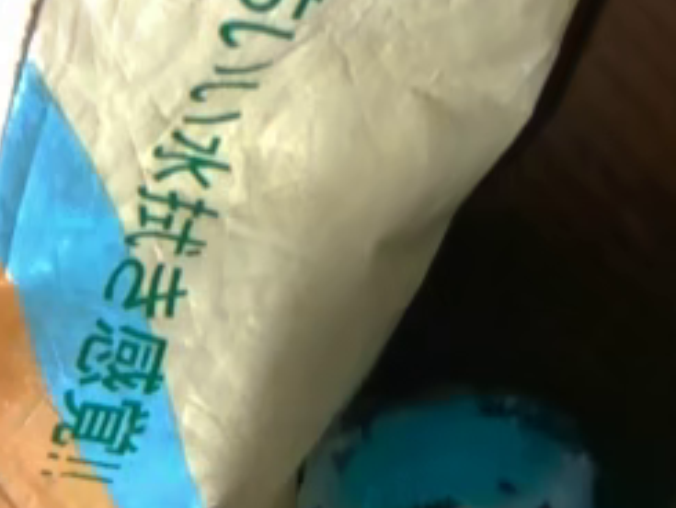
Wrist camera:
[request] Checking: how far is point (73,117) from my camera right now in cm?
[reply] 7.9
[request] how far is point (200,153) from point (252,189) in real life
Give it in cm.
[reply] 0.6
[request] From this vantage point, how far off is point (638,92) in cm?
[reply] 10.2
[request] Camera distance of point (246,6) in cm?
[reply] 7.5
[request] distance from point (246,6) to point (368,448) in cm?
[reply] 4.4
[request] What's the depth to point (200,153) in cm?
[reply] 8.1
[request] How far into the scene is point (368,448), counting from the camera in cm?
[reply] 9.1
